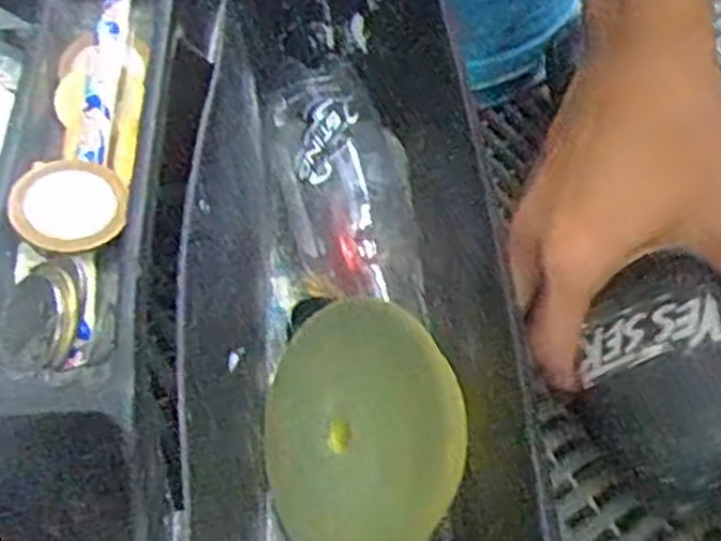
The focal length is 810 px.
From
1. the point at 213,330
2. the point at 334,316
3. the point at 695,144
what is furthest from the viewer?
the point at 213,330

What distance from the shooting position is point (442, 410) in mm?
290

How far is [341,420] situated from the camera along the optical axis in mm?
308

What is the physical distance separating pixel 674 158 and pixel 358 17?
0.19 meters

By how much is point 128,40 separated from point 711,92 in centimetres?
20.1

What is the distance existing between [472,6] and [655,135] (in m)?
0.17

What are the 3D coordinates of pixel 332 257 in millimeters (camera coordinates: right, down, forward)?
(-14, -6, 404)

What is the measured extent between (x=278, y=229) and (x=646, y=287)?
0.19 meters

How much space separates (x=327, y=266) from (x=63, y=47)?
0.17m

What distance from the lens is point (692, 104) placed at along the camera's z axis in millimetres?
284

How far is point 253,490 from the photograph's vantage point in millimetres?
337

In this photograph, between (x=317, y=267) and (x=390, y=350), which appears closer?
(x=390, y=350)

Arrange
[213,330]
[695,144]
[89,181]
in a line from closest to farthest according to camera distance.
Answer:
[89,181] → [695,144] → [213,330]

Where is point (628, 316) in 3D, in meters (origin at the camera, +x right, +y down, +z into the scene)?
(0.108, 0.019, 0.322)

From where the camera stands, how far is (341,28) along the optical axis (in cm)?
41.5

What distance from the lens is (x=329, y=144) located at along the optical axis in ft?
1.24

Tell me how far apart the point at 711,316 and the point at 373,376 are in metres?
0.13

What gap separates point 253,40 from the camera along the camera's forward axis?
40.7 centimetres

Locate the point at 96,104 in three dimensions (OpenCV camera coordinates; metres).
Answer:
(-0.076, -0.048, 0.237)

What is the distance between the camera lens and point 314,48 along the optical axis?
0.42 meters

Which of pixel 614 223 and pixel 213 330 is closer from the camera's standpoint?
pixel 614 223

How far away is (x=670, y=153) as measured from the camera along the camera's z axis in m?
0.29

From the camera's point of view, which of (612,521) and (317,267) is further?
(317,267)
